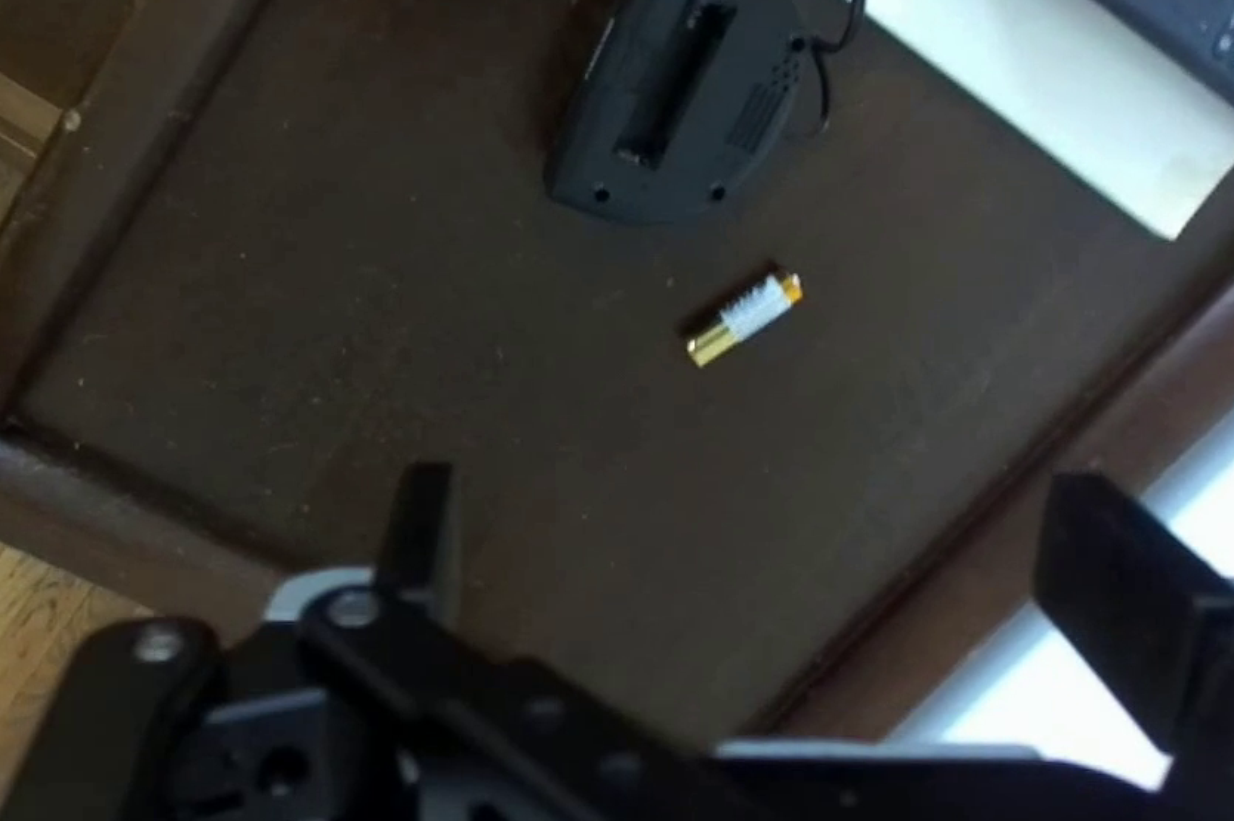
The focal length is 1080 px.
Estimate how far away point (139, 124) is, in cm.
35.6
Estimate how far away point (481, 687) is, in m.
0.09
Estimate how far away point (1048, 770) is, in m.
0.09
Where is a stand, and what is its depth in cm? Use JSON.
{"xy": [296, 281], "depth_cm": 40.1}
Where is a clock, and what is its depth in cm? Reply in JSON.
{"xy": [680, 74], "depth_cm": 34.5}
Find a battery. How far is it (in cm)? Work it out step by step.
Pixel: (745, 321)
Opposite edges: (689, 353), (798, 280)
Span in the image = sqrt((798 - 689)^2 + (353 - 280)^2) = 131 px
True span ≈ 5.0 cm
Distance from the camera = focal length * true span / span in the image = 1080 * 5.0 / 131 = 41.2 cm
